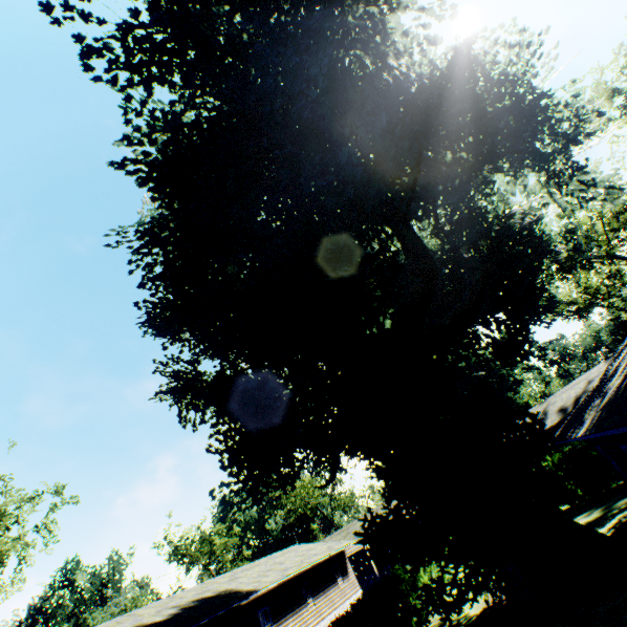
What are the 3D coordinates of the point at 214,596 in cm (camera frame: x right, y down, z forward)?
(-617, 1749, 2036)

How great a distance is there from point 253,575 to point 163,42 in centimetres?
3064

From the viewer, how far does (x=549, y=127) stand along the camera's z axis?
11.5 m

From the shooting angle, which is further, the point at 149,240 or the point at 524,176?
the point at 149,240

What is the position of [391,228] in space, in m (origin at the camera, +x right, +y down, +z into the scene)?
(2.97, -3.28, 13.05)

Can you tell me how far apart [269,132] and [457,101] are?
7242 millimetres

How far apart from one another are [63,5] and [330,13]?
7024 millimetres

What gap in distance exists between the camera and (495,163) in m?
13.4

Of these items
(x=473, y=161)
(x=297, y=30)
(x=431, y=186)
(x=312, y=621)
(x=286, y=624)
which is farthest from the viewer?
(x=312, y=621)

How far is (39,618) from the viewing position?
2688 inches

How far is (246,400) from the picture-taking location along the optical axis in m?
16.9

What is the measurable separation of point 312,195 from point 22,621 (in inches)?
4418

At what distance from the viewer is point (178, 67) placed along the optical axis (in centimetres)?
976

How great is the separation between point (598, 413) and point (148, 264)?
1853 centimetres

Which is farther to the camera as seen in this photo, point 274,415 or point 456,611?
point 274,415

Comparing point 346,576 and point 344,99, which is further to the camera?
point 346,576

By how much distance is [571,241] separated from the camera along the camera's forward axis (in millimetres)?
21737

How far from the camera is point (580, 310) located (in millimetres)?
48339

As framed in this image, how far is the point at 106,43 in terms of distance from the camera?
9.03 metres

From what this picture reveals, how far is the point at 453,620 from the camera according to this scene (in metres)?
14.0

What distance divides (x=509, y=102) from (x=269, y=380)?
15235 mm

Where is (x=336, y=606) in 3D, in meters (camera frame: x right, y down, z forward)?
(1.70, 22.97, 26.03)

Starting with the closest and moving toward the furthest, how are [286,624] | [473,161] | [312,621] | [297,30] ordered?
[297,30], [473,161], [286,624], [312,621]
